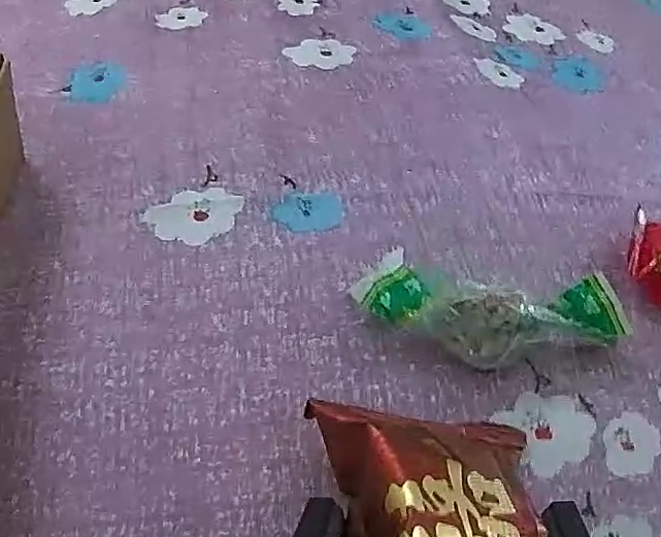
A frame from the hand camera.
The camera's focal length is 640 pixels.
The camera is separated from the surface at (x=432, y=100) by 22.4 centimetres.
The camera is separated from the surface at (x=85, y=362) by 14.7 centimetres.
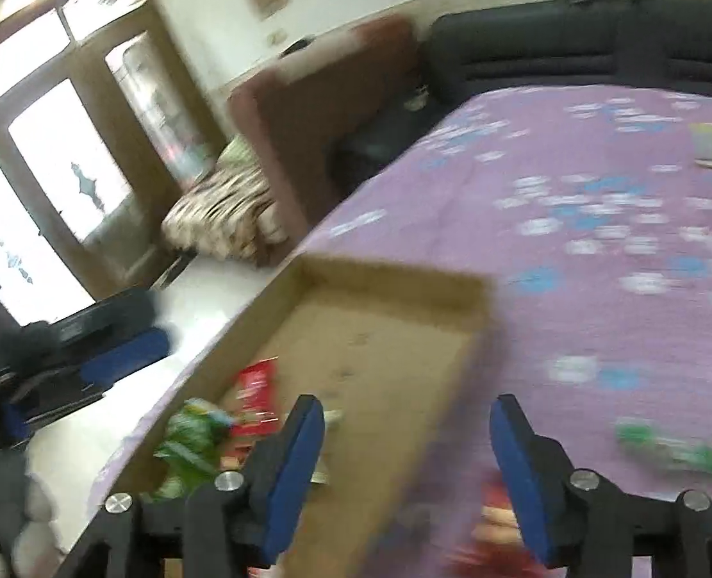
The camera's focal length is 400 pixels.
The camera is separated from the surface at (x=250, y=203) by 178.3 centimetres.
The camera is separated from the surface at (x=317, y=147) by 139.9 centimetres.
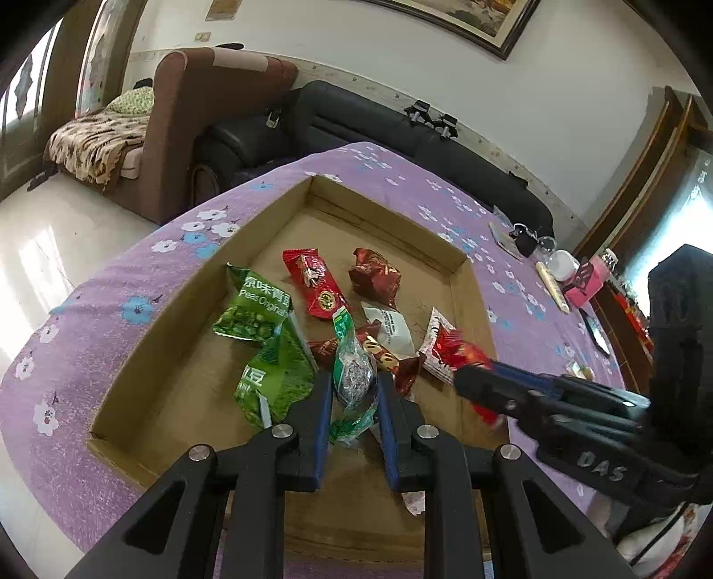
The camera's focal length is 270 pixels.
The camera is separated from the surface at (x=296, y=450) by 7.3 centimetres.
The camera is separated from the surface at (x=279, y=103) by 127.4 centimetres.
